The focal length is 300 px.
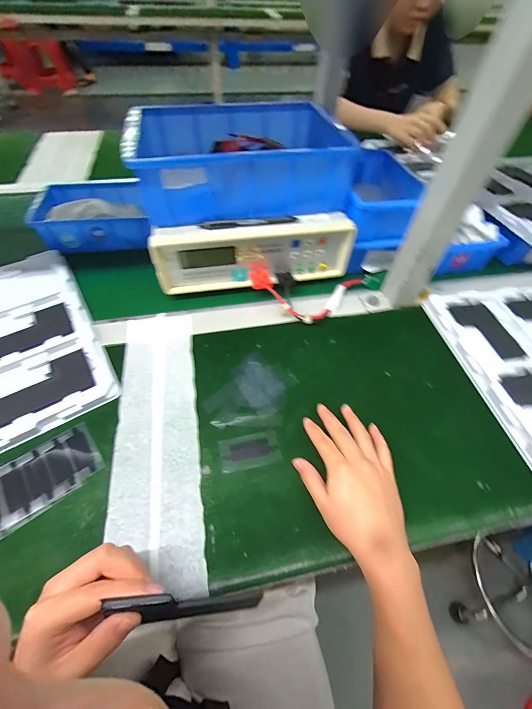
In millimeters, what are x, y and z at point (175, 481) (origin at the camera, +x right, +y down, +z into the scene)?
(-95, 133, 316)

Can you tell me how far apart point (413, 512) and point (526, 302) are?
39.9cm

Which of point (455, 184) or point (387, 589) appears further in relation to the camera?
point (455, 184)

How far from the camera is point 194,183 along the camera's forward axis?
380 mm

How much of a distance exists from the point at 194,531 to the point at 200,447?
0.267 ft

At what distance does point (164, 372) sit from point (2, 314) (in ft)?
0.846

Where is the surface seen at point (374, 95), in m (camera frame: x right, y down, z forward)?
(0.366, -0.874, 1.015)

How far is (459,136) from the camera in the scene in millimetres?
305

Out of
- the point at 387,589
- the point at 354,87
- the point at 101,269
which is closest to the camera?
the point at 387,589

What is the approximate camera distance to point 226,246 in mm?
423

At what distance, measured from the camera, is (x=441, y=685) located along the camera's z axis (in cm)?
22.6

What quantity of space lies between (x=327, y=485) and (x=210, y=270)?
0.331 m

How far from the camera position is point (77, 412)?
0.352 metres

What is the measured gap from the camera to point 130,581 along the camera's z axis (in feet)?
0.688

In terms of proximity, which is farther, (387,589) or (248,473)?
(248,473)

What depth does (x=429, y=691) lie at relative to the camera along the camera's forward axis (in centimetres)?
22.2

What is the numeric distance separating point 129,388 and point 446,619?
1.043 meters

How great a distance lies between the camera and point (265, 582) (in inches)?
10.59

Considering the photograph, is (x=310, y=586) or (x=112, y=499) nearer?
(x=112, y=499)

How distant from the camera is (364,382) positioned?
0.395m

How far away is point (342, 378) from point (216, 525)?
0.227 meters

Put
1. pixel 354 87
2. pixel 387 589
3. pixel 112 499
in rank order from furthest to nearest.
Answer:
1. pixel 354 87
2. pixel 112 499
3. pixel 387 589

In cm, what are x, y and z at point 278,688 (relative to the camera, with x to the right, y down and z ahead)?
(1.4, 37.4, 33.6)
